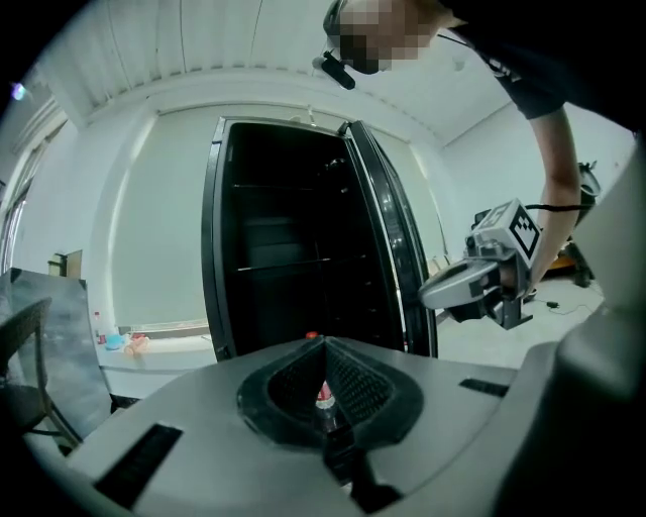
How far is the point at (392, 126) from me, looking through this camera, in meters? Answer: 1.863 meters
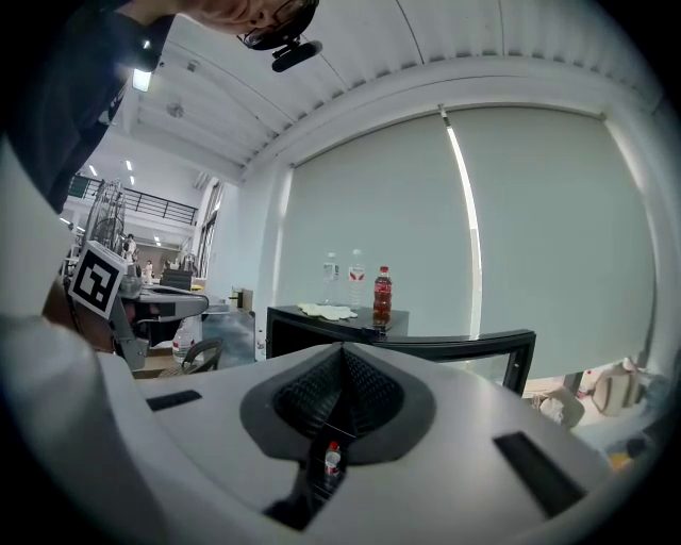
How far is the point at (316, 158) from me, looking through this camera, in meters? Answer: 1.688 meters
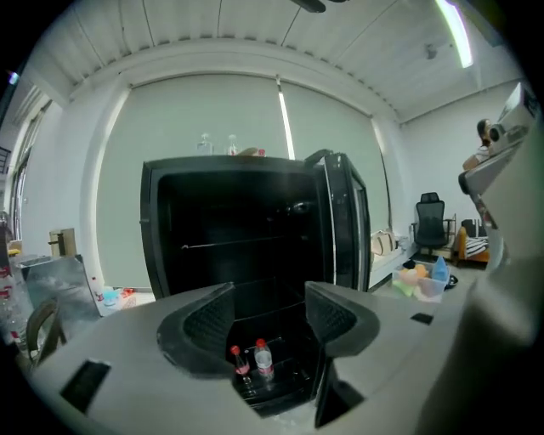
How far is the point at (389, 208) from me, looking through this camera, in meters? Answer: 1.698 meters
